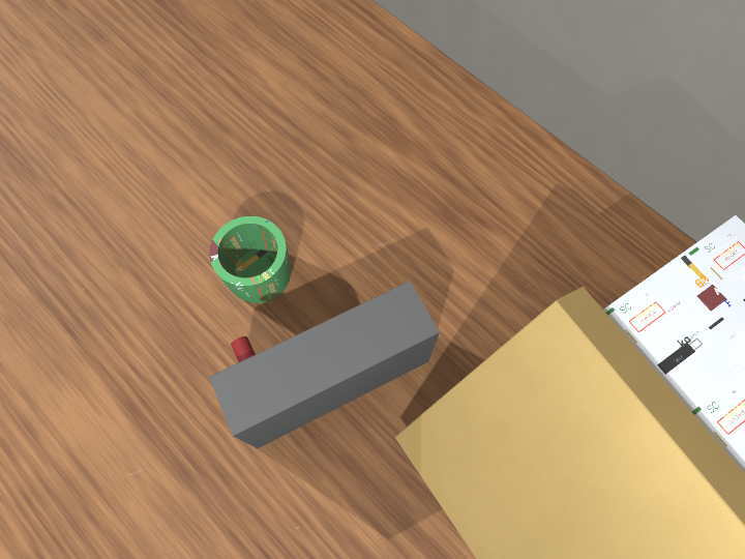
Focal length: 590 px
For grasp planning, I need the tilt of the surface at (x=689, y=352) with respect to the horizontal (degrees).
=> 0 degrees.
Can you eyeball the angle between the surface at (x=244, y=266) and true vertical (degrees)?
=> 90 degrees.
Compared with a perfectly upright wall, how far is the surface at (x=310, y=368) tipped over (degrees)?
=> 90 degrees.
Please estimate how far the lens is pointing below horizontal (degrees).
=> 69 degrees.
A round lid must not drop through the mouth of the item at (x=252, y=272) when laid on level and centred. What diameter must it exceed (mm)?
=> 34 millimetres.
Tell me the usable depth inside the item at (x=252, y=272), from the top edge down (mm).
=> 33 millimetres.
